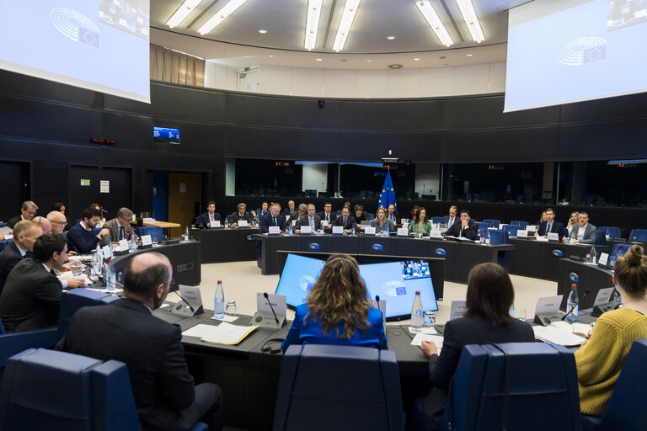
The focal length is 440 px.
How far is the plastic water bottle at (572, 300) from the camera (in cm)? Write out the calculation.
Opposite edges: (575, 283), (571, 321)
Actual size across the line of sight: about 29.9 cm
Apparent size = sqrt((575 - 571)^2 + (321 - 283)^2) = 38 px
Distance from the camera = focal length * actual size / apparent size = 440 * 29.9 / 38 = 346.2 cm
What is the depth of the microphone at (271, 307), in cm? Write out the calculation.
Opposite edges: (263, 292), (280, 325)
Actual size across the line of sight: about 25.7 cm
Apparent size = sqrt((280 - 263)^2 + (325 - 292)^2) = 37 px
Distance from the camera = focal length * actual size / apparent size = 440 * 25.7 / 37 = 305.6 cm
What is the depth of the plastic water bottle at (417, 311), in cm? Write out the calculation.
Opposite edges: (417, 290), (417, 331)
Actual size across the line of sight: about 28.2 cm
Apparent size = 331 - 290 = 41 px
Distance from the camera = focal length * actual size / apparent size = 440 * 28.2 / 41 = 302.6 cm
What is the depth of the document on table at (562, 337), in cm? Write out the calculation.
Opposite edges: (532, 327), (584, 341)
Actual size across the line of sight: about 35.3 cm
Apparent size = sqrt((584 - 532)^2 + (341 - 327)^2) = 54 px
Distance from the camera = focal length * actual size / apparent size = 440 * 35.3 / 54 = 287.6 cm
